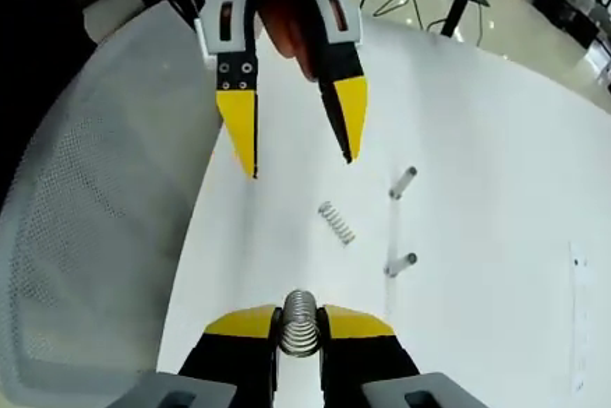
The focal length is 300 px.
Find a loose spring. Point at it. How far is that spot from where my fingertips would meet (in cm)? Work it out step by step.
Where the fingertips would meet: pixel (302, 314), depth: about 12.5 cm
Loose spring: pixel (336, 222), depth: about 32.2 cm
Forward = object depth - fingertip depth = 32.2 - 12.5 = 19.7 cm
Right of the fingertips: about 4.4 cm
Down from the fingertips: about -1.4 cm
Distance = sqrt(forward^2 + right^2 + down^2) = sqrt(19.7^2 + 4.4^2 + (-1.4)^2) = 20.2 cm
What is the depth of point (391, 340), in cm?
7.7
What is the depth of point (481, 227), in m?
0.327
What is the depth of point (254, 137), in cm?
15.5
